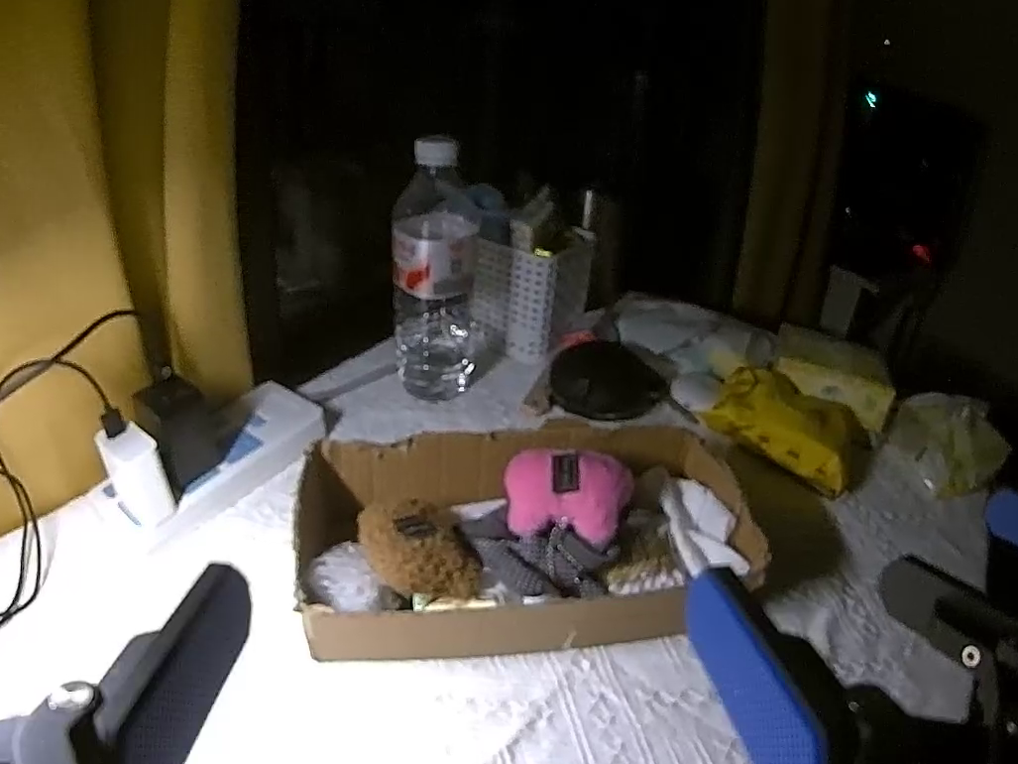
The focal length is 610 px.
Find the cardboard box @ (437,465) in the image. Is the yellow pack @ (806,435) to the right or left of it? right
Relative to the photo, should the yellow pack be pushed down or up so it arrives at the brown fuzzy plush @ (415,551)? down
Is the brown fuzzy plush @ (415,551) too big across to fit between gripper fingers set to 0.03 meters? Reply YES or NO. YES
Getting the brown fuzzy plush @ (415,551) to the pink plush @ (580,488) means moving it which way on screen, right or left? right
